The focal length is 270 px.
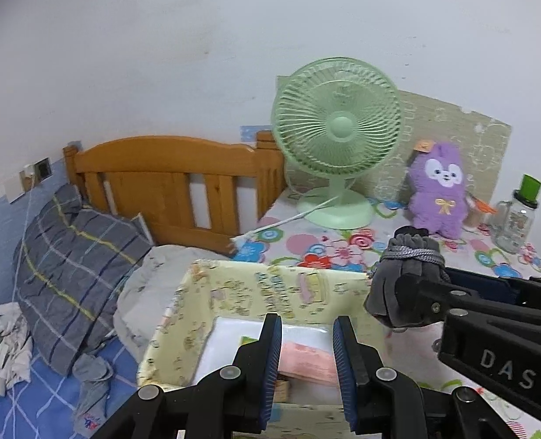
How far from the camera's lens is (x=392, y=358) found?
26.6cm

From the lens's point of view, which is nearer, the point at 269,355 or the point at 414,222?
the point at 269,355

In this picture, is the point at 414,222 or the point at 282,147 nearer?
the point at 282,147

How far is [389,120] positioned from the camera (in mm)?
379

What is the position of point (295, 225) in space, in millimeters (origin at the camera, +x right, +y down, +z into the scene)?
(49, 13, 534)

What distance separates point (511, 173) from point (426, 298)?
26.51 inches

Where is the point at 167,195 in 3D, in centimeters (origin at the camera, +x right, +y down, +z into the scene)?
(-33.2, -8.3, 82.7)

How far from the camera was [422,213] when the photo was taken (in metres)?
0.497

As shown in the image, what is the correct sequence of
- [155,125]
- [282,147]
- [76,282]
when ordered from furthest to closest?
[155,125], [76,282], [282,147]

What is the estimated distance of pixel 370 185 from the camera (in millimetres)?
644

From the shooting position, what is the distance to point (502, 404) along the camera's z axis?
17.2cm

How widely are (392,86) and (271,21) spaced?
368 millimetres

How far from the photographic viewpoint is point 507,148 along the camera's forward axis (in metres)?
0.461

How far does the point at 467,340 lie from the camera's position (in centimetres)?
5.7

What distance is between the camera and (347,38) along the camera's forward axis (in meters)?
0.493

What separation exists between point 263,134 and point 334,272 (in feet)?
1.485

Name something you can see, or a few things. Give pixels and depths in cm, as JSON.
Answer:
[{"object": "box", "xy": [240, 283], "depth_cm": 28.4}, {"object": "pouch", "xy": [411, 253], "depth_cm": 13.9}, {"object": "checked pillow", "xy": [73, 261], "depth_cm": 66.7}]

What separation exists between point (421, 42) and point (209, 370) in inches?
28.17
